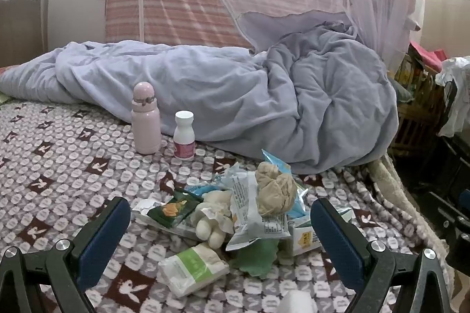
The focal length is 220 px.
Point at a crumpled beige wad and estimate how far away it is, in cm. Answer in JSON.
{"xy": [274, 193], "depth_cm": 25.2}
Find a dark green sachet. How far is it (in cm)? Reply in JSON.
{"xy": [172, 210], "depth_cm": 28.5}
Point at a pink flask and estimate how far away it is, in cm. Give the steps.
Location: (145, 119)
Endpoints: (131, 119), (160, 117)
Size in the image = √((160 - 131)² + (119 - 117)²) = 29 px
Real size ≈ 6.4 cm
Depth = focal length × real size / size in the image = 220 × 6.4 / 29 = 48.6 cm
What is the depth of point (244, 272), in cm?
25.7
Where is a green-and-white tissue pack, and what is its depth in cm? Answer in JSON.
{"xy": [193, 268], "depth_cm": 23.0}
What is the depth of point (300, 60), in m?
0.517
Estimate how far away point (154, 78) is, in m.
0.560
